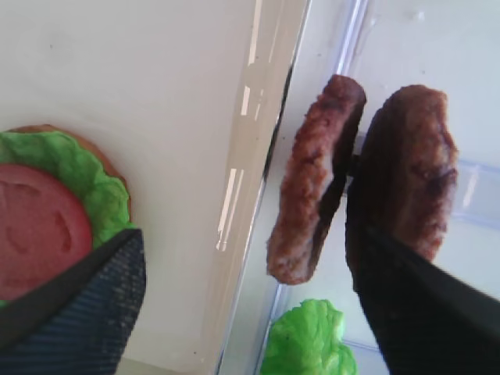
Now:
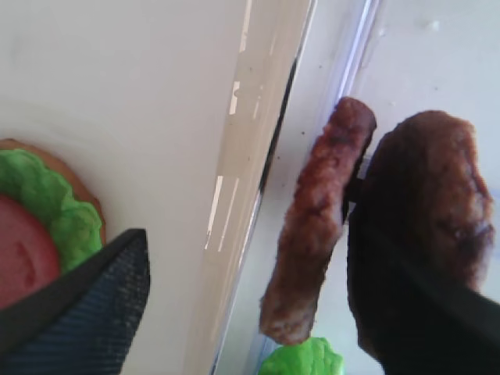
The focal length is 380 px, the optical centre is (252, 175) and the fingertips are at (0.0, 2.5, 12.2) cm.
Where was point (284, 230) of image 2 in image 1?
[284, 177]
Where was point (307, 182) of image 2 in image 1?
[302, 137]
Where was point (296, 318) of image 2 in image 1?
[296, 254]
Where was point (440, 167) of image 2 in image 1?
[414, 126]
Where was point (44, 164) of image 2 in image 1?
[79, 144]
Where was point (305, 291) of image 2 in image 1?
[303, 229]
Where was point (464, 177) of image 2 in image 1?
[433, 132]
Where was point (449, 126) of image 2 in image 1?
[425, 95]
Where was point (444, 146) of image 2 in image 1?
[418, 109]
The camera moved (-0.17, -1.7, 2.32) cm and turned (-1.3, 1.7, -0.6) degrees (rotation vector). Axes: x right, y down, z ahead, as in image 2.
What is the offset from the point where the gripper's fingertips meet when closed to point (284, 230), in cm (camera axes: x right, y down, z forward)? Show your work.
Same point in image 1: (284, 177)
Lens distortion: small
Corrected for the turn = (284, 177) rotated by (1.3, -1.7, 0.6) degrees = (273, 169)
Parallax in y = 169 − 230 = -61 px
Pixels from centre = 169 − 175 = -6 px
Depth = (focal length × move down − pixels from centre × move ahead) ÷ parallax = (380 × (-1.7) − (-6) × 2.32) ÷ (-61) = (-646 − (-13.92)) ÷ (-61) = -632.08 ÷ (-61) = 10.4 cm
Right of the camera = (x − centre x) × depth ÷ focal length = (284 − 252) × 10.4 ÷ 380 = 0.9 cm
Down from the camera = (y − centre y) × depth ÷ focal length = (230 − 175) × 10.4 ÷ 380 = 1.5 cm
From the fingertips = (right, down, depth) − fingertips = (0.9, 1.5, 10.4) − (0.0, 2.5, 12.2) = (0.9, -1.0, -1.8) cm
Would the fingertips close on that exact spot? maybe
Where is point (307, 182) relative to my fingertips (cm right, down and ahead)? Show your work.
Same point in image 1: (302, 137)
Lens distortion: small
Corrected for the turn = (302, 137) rotated by (1.3, -1.7, 0.6) degrees = (291, 129)
Parallax in y = 129 − 182 = -53 px
Pixels from centre = 129 − 175 = -46 px
Depth = (focal length × move down − pixels from centre × move ahead) ÷ parallax = (380 × (-1.7) − (-46) × 2.32) ÷ (-53) = (-646 − (-106.72)) ÷ (-53) = -539.28 ÷ (-53) = 10.2 cm
Right of the camera = (x − centre x) × depth ÷ focal length = (307 − 252) × 10.2 ÷ 380 = 1.5 cm
Down from the camera = (y − centre y) × depth ÷ focal length = (182 − 175) × 10.2 ÷ 380 = 0.2 cm
From the fingertips = (right, down, depth) − fingertips = (1.5, 0.2, 10.2) − (0.0, 2.5, 12.2) = (1.5, -2.3, -2.0) cm
Would the fingertips close on that exact spot? no
